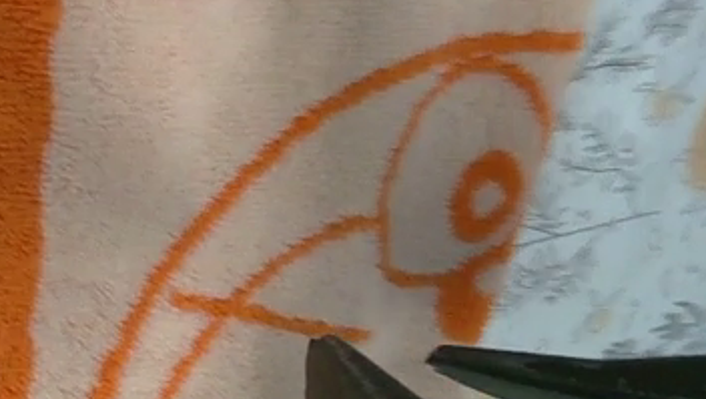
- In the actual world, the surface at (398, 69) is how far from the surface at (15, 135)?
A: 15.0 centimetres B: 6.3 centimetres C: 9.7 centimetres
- C: 9.7 centimetres
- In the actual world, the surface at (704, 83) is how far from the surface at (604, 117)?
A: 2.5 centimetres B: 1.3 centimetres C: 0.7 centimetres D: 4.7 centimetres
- D: 4.7 centimetres
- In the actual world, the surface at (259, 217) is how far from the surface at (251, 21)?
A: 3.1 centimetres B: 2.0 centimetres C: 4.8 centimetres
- C: 4.8 centimetres
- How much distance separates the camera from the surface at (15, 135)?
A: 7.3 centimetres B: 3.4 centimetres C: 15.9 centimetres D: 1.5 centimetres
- C: 15.9 centimetres
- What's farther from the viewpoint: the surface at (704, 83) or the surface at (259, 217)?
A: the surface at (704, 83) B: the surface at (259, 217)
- A: the surface at (704, 83)
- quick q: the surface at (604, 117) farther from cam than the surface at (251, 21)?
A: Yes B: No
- A: Yes
